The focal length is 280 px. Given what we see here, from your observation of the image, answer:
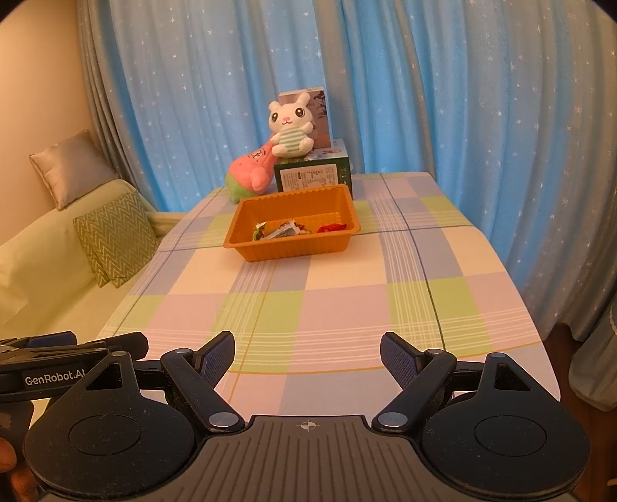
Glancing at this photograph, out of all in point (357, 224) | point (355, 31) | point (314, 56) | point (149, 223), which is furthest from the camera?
point (149, 223)

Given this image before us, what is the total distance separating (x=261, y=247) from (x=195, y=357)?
48.1cm

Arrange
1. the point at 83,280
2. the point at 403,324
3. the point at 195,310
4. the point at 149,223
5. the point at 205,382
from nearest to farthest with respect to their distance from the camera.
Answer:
the point at 205,382 → the point at 403,324 → the point at 195,310 → the point at 83,280 → the point at 149,223

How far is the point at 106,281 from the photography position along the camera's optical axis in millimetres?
1219

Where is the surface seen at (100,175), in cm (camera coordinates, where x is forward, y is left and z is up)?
(126.8, 117.5, 51.5)

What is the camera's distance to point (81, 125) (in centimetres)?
123.3

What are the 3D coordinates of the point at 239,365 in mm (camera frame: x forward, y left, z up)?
(398, 100, -144)

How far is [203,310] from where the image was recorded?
1.653ft

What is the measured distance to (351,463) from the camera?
4.5 cm

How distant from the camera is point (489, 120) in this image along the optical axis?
72.8cm

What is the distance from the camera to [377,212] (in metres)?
0.700

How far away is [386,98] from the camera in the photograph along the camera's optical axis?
876 mm

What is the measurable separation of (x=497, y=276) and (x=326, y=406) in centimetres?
38.3

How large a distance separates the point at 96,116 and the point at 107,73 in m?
0.308

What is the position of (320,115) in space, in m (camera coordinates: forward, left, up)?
(0.763, -0.038, 0.442)

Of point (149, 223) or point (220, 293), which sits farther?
point (149, 223)

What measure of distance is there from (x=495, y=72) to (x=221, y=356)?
1.042 meters

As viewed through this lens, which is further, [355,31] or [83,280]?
[83,280]

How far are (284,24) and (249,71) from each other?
243 mm

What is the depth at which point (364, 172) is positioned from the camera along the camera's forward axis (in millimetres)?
1000

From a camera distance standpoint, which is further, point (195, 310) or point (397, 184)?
point (397, 184)

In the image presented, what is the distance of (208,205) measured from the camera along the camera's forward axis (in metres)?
0.910

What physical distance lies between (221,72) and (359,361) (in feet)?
3.712
